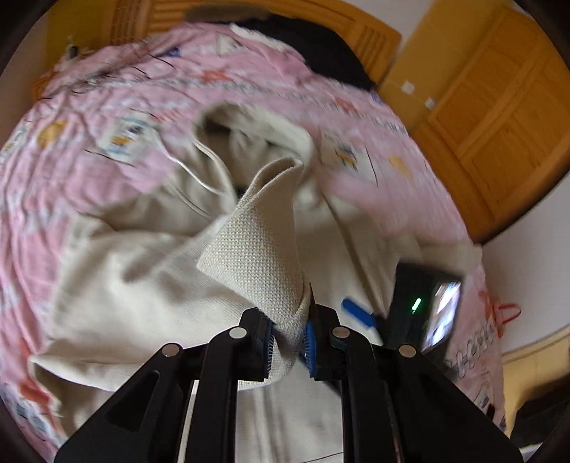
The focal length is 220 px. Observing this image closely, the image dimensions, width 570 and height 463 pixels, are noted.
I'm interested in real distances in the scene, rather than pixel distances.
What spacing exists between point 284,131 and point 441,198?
646 mm

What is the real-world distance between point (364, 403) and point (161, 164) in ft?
1.403

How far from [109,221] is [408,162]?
0.887 metres

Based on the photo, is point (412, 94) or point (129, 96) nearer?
point (129, 96)

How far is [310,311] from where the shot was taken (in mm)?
93

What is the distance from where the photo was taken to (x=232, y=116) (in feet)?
1.323

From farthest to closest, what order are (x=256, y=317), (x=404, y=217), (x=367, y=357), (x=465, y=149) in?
(x=465, y=149) > (x=404, y=217) > (x=256, y=317) > (x=367, y=357)

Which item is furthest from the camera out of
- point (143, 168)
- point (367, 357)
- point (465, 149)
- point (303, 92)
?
point (465, 149)

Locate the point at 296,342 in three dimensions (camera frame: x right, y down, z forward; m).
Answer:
(0.005, 0.050, 0.093)

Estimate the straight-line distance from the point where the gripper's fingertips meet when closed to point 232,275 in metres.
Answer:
0.049

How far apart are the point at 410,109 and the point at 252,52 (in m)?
1.316

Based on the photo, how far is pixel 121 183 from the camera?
0.293 metres

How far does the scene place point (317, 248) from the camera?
1.105 ft

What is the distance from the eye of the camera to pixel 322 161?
498mm

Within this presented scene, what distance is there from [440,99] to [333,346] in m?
2.046

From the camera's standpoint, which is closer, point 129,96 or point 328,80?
point 129,96

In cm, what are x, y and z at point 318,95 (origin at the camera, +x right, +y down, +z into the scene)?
(12.5, -55.3, 73.7)

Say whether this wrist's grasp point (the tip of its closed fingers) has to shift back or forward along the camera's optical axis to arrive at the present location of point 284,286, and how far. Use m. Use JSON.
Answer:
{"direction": "back", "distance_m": 0.040}

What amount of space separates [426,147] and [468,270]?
1410mm

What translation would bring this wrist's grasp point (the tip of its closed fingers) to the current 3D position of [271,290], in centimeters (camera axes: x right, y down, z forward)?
(-0.6, -1.1, -4.2)

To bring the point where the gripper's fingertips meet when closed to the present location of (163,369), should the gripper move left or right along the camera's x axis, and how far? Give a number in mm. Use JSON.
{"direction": "left", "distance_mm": 40}

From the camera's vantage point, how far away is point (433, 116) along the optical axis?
1.312 metres

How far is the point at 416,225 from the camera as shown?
0.506 m

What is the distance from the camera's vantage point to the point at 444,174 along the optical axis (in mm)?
1284

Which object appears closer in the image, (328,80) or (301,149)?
(301,149)

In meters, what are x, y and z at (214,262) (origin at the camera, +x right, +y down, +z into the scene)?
(-0.032, 0.012, 0.092)

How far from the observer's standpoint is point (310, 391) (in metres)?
0.220
